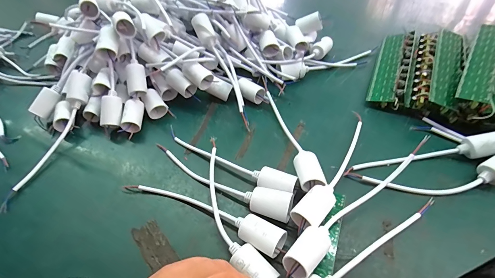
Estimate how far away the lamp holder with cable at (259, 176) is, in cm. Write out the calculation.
Endpoints: (173, 139), (294, 188)
Real span ≈ 16.8 cm
Span in pixels = √((294 − 173)² + (188 − 139)²) = 131 px
Focal length ≈ 280 px
Depth = focal length × real span ÷ span in pixels = 280 × 16.8 ÷ 131 = 35.9 cm
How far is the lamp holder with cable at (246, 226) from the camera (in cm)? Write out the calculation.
Endpoints: (125, 185), (275, 257)
Real span ≈ 18.7 cm
Span in pixels = √((275 − 125)² + (257 − 185)²) = 166 px
Depth = focal length × real span ÷ span in pixels = 280 × 18.7 ÷ 166 = 31.5 cm
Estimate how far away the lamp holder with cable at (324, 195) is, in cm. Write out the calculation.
Endpoints: (362, 121), (297, 225)
Real span ≈ 14.9 cm
Span in pixels = √((362 − 297)² + (225 − 121)²) = 123 px
Depth = focal length × real span ÷ span in pixels = 280 × 14.9 ÷ 123 = 33.9 cm
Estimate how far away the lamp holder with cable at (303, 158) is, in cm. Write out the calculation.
Endpoints: (265, 80), (307, 192)
Real span ≈ 16.3 cm
Span in pixels = √((307 − 265)² + (192 − 80)²) = 120 px
Depth = focal length × real span ÷ span in pixels = 280 × 16.3 ÷ 120 = 38.0 cm
